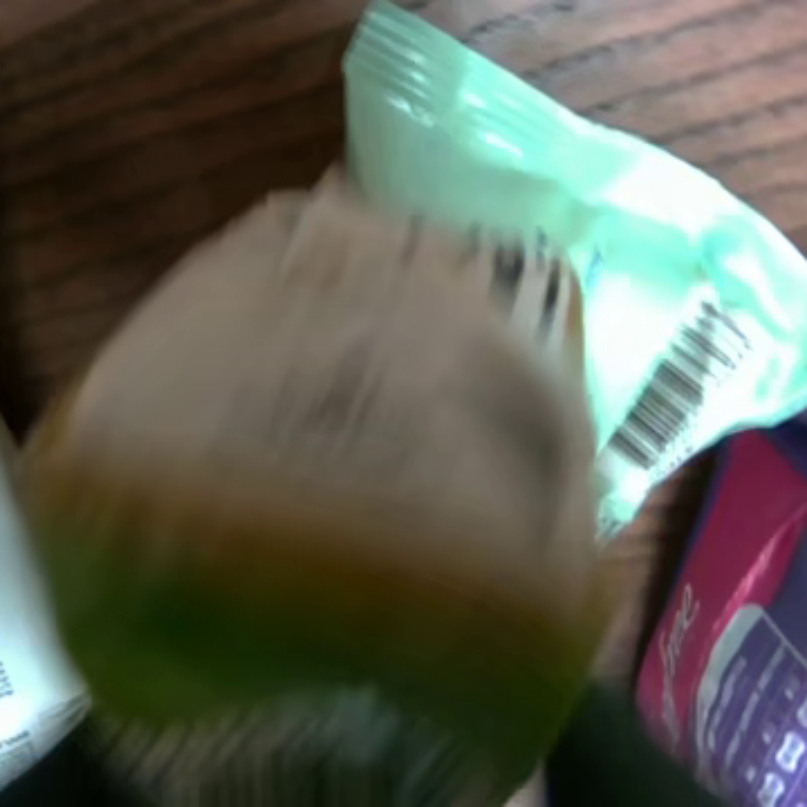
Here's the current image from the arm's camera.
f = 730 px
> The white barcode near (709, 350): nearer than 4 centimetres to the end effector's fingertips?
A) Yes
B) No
B) No
